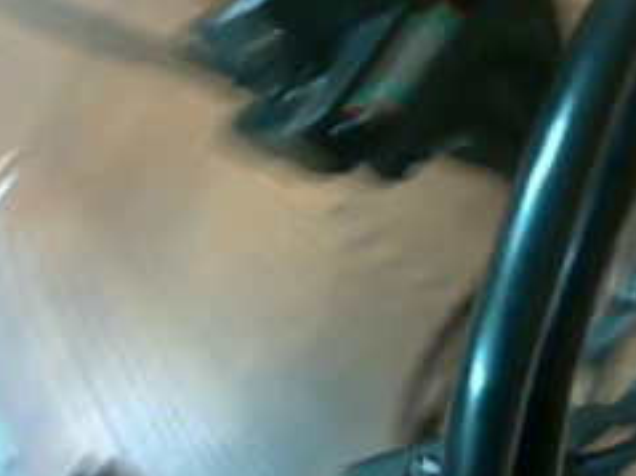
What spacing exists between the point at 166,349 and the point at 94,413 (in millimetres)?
72

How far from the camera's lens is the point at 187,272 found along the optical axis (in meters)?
0.584

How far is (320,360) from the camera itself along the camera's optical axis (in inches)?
17.84

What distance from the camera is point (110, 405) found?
583mm

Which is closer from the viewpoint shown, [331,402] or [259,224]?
[331,402]

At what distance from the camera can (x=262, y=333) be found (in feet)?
1.638

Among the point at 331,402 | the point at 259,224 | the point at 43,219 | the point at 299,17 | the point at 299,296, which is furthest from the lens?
the point at 43,219

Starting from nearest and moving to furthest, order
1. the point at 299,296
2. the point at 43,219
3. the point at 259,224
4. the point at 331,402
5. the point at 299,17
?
the point at 299,17
the point at 331,402
the point at 299,296
the point at 259,224
the point at 43,219

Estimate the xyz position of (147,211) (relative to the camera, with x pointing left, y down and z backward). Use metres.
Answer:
(0.116, -0.020, -0.657)

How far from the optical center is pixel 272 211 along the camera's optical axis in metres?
0.540

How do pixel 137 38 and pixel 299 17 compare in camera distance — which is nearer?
pixel 299 17

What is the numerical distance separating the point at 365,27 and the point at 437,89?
0.022 meters

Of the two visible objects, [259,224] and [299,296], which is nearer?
[299,296]

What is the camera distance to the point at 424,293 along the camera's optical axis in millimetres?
416

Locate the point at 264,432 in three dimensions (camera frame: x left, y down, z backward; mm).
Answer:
(24, 99, -463)

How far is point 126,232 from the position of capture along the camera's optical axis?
0.667 m

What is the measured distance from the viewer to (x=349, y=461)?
0.409 metres

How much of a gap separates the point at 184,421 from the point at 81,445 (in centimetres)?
10.4

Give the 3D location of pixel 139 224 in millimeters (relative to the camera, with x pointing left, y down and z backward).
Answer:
(121, -10, -659)

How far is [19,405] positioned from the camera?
0.672 metres

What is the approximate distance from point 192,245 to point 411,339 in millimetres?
222

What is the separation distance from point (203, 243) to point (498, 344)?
0.522 meters

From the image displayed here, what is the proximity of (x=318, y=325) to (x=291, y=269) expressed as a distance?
0.048 meters
